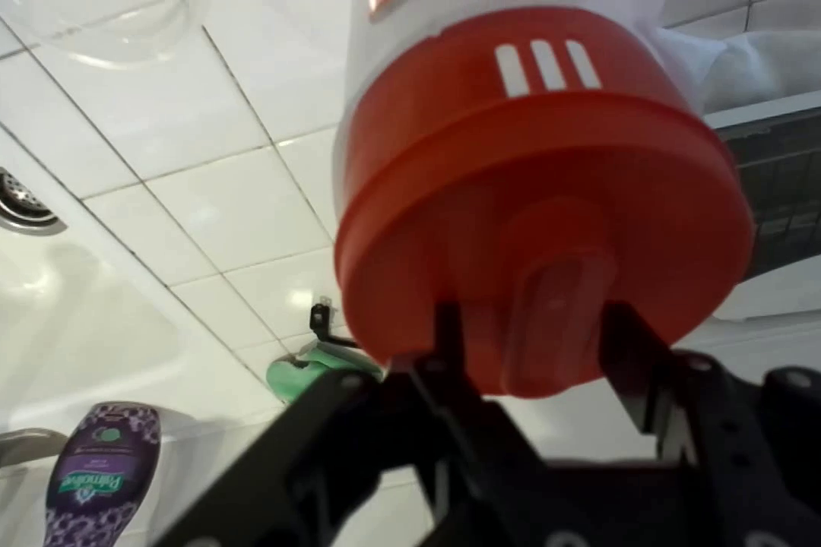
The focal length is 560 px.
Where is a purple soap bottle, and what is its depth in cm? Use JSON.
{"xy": [109, 456], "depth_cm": 61.3}
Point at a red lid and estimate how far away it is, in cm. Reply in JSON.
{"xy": [545, 198], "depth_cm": 13.3}
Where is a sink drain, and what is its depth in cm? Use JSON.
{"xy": [4, 202], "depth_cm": 70.7}
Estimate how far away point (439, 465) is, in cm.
10.5
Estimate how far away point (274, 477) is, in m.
0.090
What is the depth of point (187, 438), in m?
0.725
